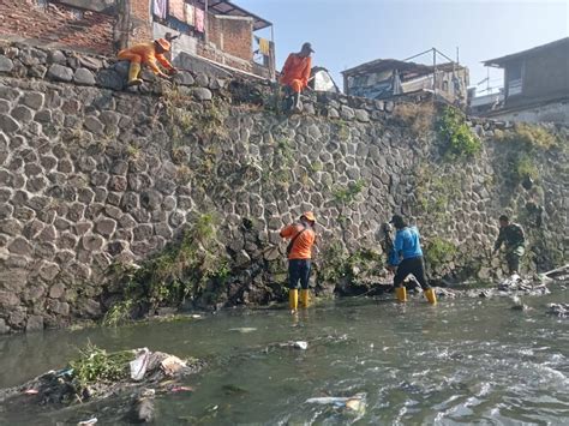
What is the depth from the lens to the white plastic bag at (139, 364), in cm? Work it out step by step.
Edge pixels: (145, 347), (136, 381)
Physical size parallel to the image plane ≈ 34.2 cm
Size in pixels = √((145 − 136)² + (381 − 347)²) = 35 px
Focal length ≈ 510 px
Distance from the camera = focal length × physical size ÷ size in pixels = 510 × 34.2 ÷ 35 = 498.3 cm
